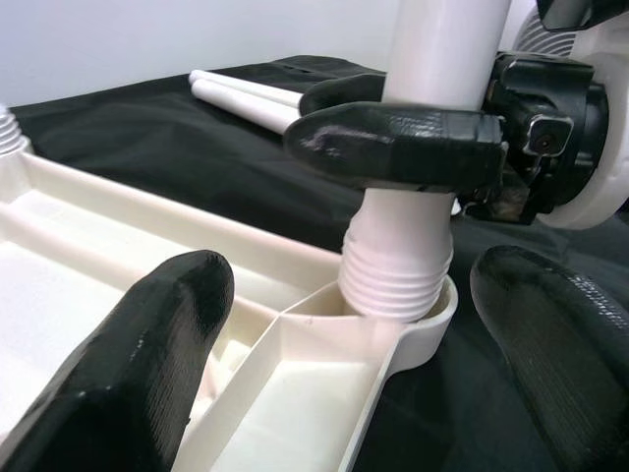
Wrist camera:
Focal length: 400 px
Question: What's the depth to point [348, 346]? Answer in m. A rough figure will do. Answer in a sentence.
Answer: The z-distance from the camera to point [348, 346] is 0.18 m.

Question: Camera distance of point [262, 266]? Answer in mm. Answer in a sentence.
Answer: Seen from the camera, point [262, 266] lies at a depth of 237 mm.

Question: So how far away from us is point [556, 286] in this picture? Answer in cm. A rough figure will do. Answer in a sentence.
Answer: From the lens, point [556, 286] is about 7 cm away.

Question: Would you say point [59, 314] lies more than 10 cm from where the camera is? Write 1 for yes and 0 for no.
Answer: 1

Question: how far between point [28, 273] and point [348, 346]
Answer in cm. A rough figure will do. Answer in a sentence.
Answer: Measured point to point, point [28, 273] and point [348, 346] are 20 cm apart.

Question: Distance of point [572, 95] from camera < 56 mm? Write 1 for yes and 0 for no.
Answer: 0

